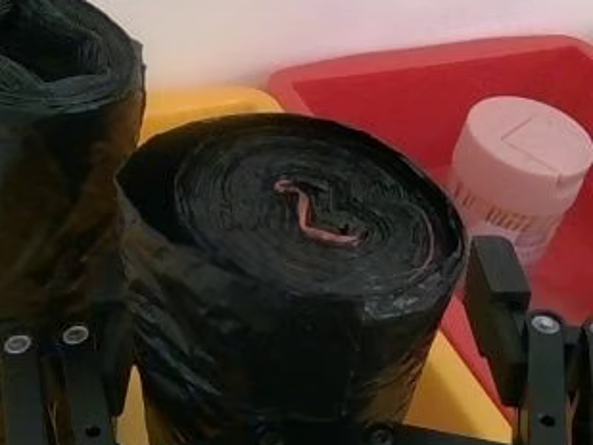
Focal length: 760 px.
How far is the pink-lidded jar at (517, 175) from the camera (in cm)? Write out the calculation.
Real size ≈ 5.2 cm
Opposite edges: (459, 141), (570, 206)
Size in pixels = √((570 − 459)² + (206 − 141)²) = 129 px
Distance = focal length × real size ÷ size in pixels = 760 × 5.2 ÷ 129 = 30.6 cm
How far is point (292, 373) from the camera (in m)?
0.110
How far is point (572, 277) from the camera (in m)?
0.376
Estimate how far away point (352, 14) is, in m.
0.330
